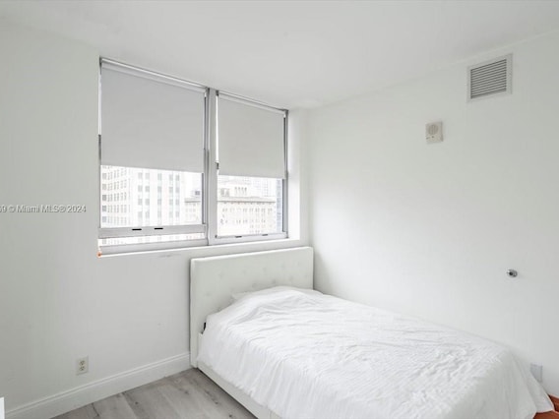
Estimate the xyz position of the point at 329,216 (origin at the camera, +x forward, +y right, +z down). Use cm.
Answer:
(349, 56, 8)

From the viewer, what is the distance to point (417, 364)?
71.7 inches

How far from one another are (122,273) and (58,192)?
0.72 metres

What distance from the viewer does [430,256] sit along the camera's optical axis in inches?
105

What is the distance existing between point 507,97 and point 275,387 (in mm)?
2515

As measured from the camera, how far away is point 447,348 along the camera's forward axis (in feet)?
6.64

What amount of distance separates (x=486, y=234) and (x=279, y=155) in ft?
7.17

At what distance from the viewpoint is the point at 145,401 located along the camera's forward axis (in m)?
2.20

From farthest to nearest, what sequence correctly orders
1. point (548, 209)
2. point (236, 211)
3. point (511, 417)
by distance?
point (236, 211)
point (548, 209)
point (511, 417)

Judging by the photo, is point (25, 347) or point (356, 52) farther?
point (356, 52)

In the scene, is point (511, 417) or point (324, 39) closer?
point (511, 417)

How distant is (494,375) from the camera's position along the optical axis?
1.74 metres

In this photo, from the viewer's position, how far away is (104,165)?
238cm

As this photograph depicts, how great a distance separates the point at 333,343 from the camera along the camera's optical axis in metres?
2.07

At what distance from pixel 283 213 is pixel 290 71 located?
5.46 feet

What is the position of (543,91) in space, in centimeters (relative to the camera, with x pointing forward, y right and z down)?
(210, 176, -78)

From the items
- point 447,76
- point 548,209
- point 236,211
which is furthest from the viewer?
point 236,211

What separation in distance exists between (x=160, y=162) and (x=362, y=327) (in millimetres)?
2119

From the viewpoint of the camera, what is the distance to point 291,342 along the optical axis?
208 centimetres

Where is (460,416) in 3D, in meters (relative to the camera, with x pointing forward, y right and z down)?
(1.43, 0.83, 0.95)

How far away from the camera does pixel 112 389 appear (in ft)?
7.40

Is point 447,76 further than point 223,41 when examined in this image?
Yes

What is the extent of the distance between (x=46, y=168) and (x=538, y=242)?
3.31 meters
